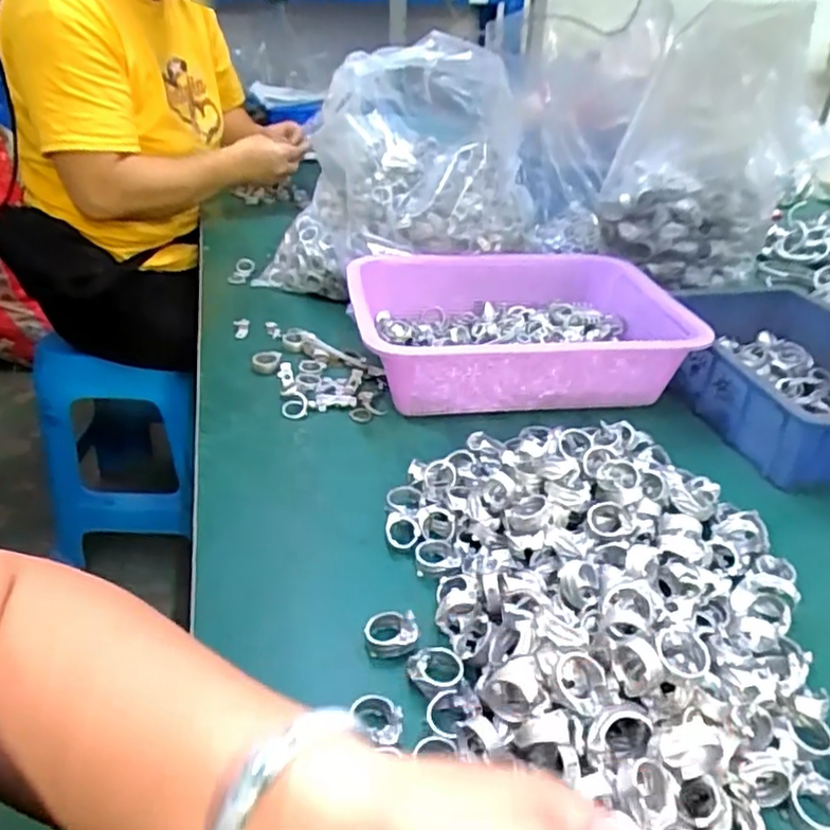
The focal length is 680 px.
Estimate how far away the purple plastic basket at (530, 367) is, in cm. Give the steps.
Edges: (361, 337), (712, 330)
True span ≈ 33.9 cm
Span in pixels = √((712 − 361)² + (337 − 330)²) = 351 px
Depth = focal length × true span / span in pixels = 680 × 33.9 / 351 = 65.7 cm
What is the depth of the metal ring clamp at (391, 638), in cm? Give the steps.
Edges: (363, 634), (419, 634)
True span ≈ 3.1 cm
Span in pixels = 419 − 363 = 56 px
Depth = focal length × true span / span in pixels = 680 × 3.1 / 56 = 37.6 cm
